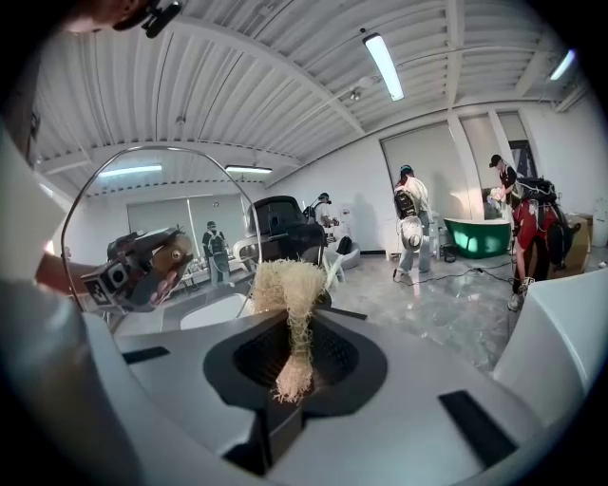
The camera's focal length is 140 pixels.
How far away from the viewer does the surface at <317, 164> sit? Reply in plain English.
Maybe 362 cm.
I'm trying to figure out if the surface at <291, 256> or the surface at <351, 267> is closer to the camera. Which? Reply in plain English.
The closer one is the surface at <291, 256>.
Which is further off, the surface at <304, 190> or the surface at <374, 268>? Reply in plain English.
the surface at <304, 190>
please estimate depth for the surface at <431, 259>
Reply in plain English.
Somewhere near 193 cm.
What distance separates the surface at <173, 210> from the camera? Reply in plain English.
Looks like 305 cm.
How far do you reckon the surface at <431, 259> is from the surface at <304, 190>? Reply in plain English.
My estimate is 346 cm.
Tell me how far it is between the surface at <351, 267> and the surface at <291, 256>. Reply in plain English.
I'd say 210 cm.
